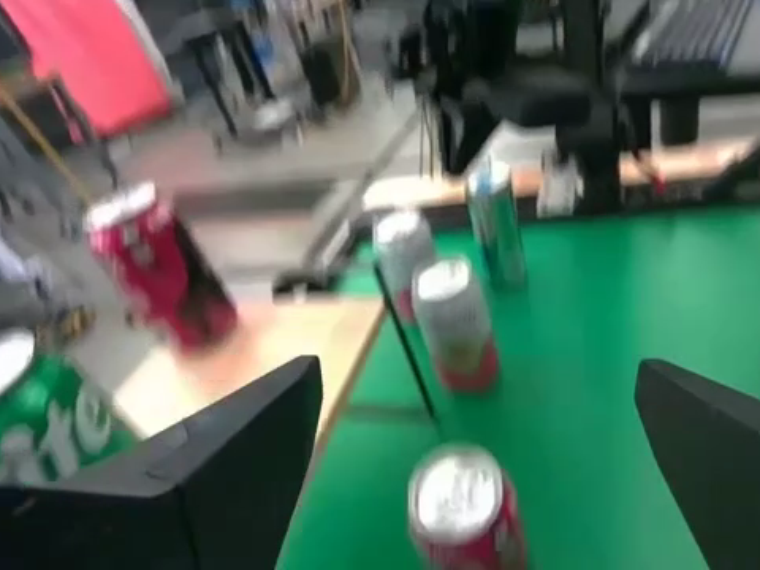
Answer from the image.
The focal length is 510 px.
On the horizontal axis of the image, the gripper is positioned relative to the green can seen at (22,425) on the right.
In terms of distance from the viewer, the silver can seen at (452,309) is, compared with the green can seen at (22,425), farther.
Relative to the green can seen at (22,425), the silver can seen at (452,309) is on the right in the image.
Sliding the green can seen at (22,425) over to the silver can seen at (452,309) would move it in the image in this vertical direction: up.
